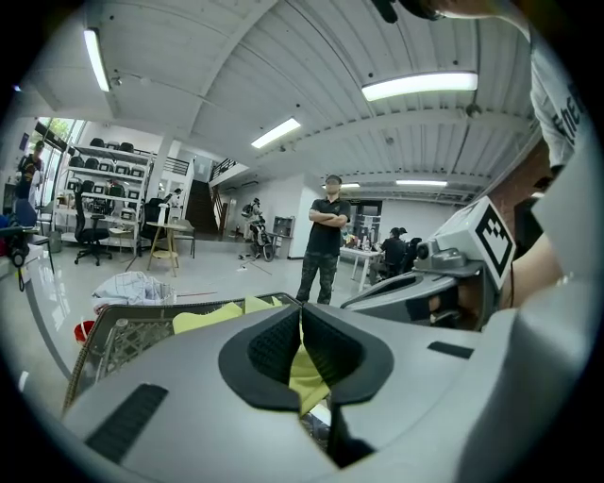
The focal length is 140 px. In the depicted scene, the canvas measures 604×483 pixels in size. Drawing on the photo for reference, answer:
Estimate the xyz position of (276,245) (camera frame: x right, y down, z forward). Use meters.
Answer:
(-0.661, 0.277, 4.163)

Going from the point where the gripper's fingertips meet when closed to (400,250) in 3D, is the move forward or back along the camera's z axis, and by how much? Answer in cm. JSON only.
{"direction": "forward", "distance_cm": 196.4}

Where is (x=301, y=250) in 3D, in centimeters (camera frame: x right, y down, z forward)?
(7.0, 45.2, 452.5)

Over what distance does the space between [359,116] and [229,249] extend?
4069 millimetres

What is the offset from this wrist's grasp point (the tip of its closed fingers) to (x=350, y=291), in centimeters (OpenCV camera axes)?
(90.2, 93.6, 223.6)

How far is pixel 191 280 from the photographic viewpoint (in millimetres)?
1632

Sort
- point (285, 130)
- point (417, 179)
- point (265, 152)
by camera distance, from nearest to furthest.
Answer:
point (285, 130) → point (417, 179) → point (265, 152)

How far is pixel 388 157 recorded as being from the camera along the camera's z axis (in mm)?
2530

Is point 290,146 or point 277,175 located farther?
point 277,175

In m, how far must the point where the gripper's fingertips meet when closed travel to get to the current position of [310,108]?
2.587

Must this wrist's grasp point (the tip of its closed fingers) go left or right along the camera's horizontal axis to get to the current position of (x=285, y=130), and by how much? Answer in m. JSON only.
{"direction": "left", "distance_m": 0.218}

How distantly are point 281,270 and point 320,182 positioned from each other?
325.3 cm

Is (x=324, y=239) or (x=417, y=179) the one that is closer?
(x=324, y=239)

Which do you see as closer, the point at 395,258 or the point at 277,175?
the point at 395,258

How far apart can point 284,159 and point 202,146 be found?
2.132 meters

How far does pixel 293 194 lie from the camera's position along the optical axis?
434.3 cm

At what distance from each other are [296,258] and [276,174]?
2.989 m

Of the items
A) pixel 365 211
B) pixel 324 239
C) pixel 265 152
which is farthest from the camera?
pixel 365 211

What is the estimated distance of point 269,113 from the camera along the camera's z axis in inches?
76.04

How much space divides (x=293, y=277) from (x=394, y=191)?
13.592 ft

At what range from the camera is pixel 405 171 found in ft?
9.262

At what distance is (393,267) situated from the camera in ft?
6.827

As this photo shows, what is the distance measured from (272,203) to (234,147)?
2228 mm

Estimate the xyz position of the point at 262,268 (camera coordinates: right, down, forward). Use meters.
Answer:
(-0.771, 0.678, 2.912)

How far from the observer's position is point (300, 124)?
171.3 centimetres

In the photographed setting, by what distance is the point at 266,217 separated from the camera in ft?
16.605

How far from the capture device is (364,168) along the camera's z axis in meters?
3.267
